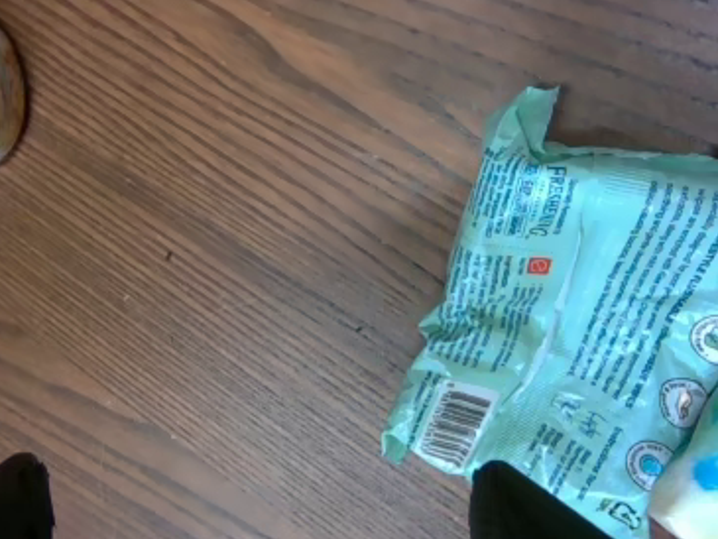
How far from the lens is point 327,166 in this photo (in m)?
0.20

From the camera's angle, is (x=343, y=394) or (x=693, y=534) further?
(x=343, y=394)

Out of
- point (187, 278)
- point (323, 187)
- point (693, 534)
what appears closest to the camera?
point (693, 534)

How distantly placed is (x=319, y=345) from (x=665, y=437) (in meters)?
0.10

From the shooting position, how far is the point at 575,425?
0.18 metres

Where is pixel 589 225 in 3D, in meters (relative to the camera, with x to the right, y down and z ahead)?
(0.051, -0.010, 0.151)

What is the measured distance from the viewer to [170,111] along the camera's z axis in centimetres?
21.4

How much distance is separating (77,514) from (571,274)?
243mm

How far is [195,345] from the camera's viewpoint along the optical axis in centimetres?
23.6

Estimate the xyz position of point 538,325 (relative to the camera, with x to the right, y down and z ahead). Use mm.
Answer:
(46, 15, 174)

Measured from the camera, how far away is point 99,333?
0.25m

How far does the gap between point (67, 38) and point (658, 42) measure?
0.619ft

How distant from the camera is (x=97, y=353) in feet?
0.83

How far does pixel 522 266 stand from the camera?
165 mm

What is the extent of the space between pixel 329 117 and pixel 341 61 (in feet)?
0.06

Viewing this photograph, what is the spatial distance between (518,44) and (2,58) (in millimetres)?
177

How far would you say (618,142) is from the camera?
0.581ft

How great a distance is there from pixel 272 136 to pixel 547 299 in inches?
3.86

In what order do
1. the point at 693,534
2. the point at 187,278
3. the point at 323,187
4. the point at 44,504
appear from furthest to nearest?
the point at 187,278, the point at 323,187, the point at 693,534, the point at 44,504

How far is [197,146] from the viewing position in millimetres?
214

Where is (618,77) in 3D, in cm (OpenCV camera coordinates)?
(6.6, -5.0, 17.3)

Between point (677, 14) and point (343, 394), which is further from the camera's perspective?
point (343, 394)

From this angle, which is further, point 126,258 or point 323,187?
point 126,258
